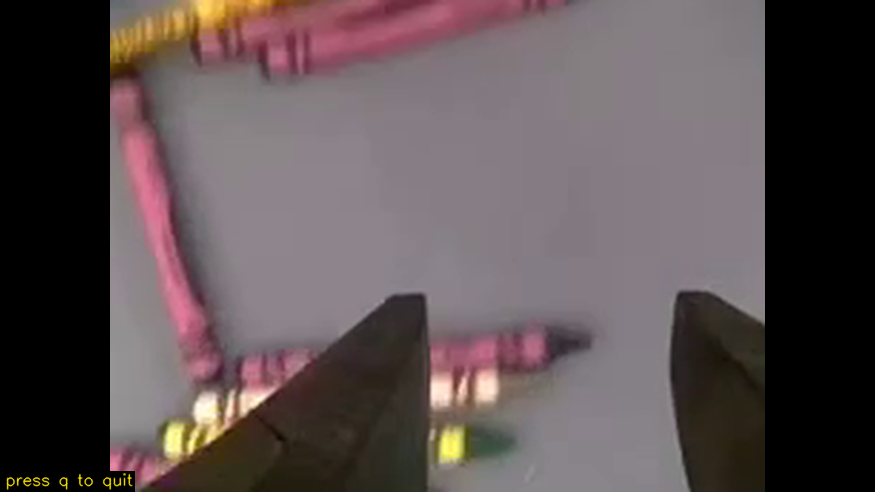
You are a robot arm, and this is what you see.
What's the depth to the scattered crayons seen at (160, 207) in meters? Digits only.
0.24
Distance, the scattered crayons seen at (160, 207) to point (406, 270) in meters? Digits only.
0.06
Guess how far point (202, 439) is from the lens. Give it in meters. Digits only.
0.25
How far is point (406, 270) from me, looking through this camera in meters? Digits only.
0.24
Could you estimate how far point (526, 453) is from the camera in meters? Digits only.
0.25
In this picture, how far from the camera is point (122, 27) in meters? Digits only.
0.25
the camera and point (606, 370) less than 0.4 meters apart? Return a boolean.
True
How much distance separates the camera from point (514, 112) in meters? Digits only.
0.24
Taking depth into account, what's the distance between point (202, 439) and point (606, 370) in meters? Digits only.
0.11
